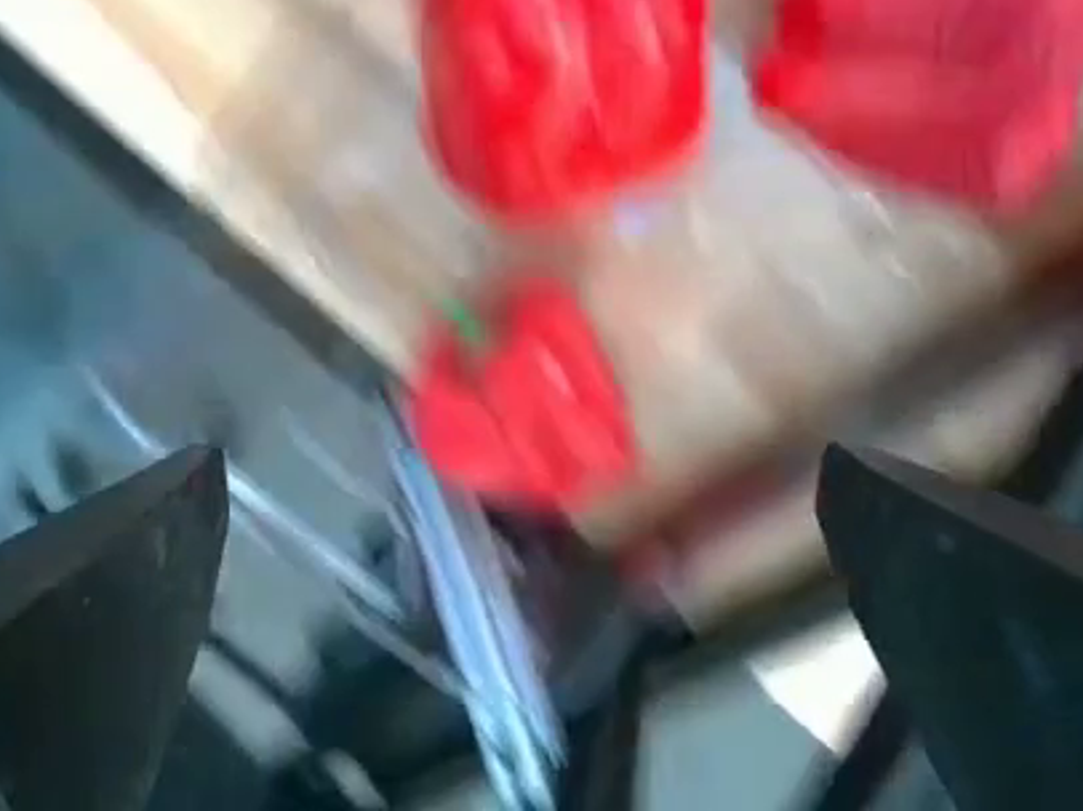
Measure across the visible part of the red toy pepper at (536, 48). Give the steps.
Real size ≈ 6.3 cm
Edges: (423, 56), (705, 37)
Size in pixels = √((705 - 423)² + (56 - 37)²) = 283 px
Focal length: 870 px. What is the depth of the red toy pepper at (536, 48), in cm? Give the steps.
Depth = focal length · real size / size in pixels = 870 · 6.3 / 283 = 19.4 cm
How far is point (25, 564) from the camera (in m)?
0.073
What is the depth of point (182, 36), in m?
0.292
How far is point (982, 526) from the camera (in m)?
0.080
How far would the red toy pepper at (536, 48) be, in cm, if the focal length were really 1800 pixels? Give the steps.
Depth = focal length · real size / size in pixels = 1800 · 6.3 / 283 = 40.1 cm
